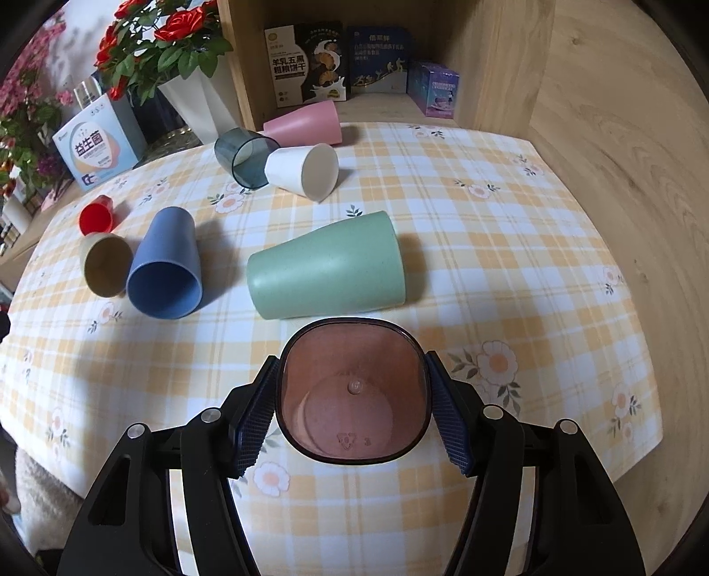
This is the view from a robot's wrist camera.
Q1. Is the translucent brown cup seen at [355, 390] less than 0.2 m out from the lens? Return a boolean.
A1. true

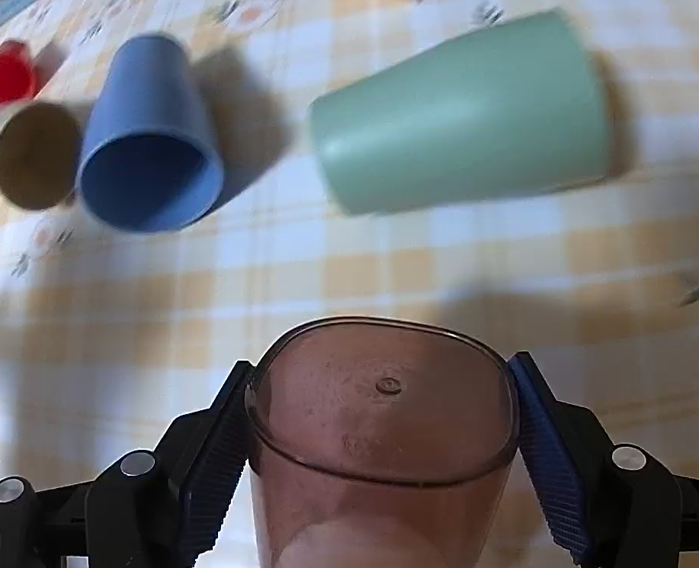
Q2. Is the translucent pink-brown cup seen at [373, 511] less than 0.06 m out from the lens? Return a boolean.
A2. false

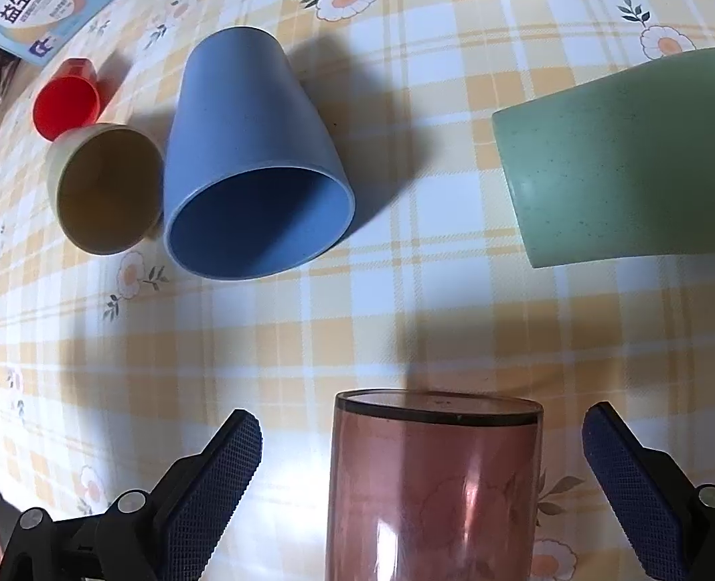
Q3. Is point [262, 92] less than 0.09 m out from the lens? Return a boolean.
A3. false

